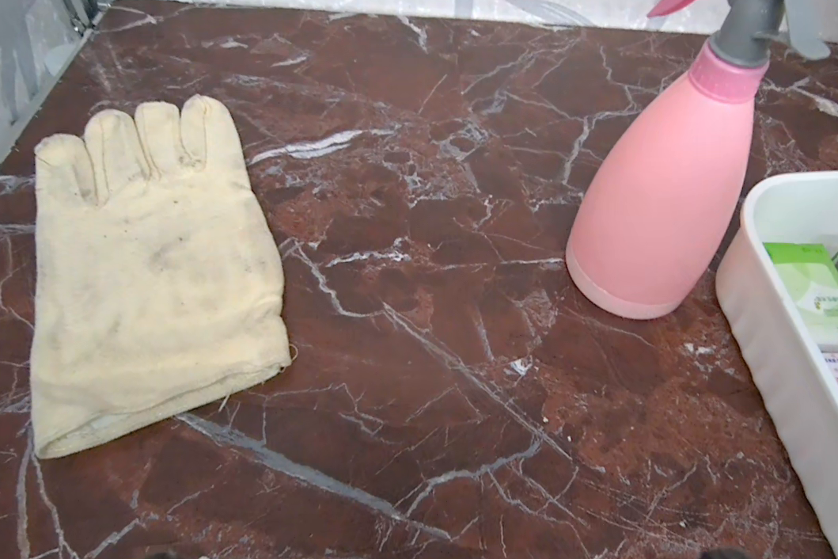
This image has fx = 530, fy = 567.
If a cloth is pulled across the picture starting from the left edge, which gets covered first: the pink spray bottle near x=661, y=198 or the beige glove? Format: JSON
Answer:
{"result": "the beige glove"}
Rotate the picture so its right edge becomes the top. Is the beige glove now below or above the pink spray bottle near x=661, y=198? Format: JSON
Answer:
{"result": "below"}
